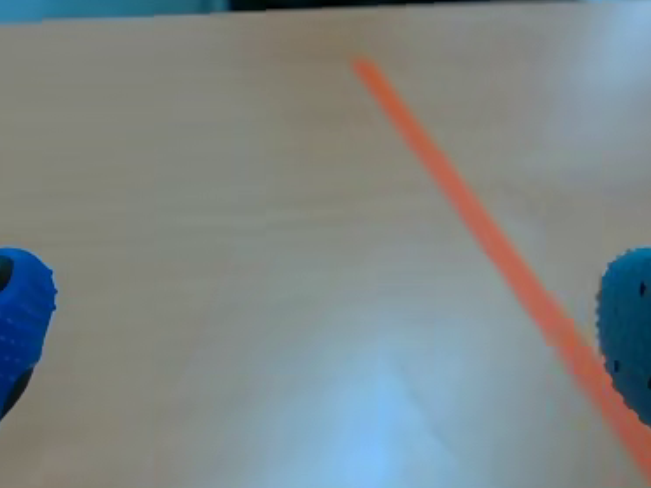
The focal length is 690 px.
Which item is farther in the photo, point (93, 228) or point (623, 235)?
point (623, 235)

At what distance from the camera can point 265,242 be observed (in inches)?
15.31

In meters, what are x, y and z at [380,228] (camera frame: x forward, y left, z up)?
(0.410, -0.032, 0.009)

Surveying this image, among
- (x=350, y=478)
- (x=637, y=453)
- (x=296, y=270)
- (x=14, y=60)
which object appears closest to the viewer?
(x=350, y=478)

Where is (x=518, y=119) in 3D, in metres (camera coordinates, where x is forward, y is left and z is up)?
(0.513, -0.140, 0.091)

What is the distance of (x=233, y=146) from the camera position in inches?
17.58

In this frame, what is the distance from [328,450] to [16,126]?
0.292m

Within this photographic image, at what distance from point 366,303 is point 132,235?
0.135 m

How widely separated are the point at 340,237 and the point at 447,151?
0.119 meters

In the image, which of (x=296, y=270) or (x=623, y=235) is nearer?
(x=296, y=270)

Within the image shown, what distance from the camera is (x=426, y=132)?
48.5 cm

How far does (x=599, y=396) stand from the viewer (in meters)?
0.346

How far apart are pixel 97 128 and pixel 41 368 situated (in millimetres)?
188

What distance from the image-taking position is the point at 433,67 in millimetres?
549

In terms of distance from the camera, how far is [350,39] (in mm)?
565

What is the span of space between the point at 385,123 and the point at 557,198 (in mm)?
125

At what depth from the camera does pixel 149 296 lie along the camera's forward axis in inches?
13.80

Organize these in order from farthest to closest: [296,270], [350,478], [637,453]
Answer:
[296,270] → [637,453] → [350,478]

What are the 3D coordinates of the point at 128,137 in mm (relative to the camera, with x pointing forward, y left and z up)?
(440, 128, 70)

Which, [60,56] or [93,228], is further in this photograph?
[60,56]

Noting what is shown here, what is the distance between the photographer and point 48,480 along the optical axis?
275 millimetres

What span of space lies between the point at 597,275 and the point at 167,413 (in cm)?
25.5

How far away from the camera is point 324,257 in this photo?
15.25 inches
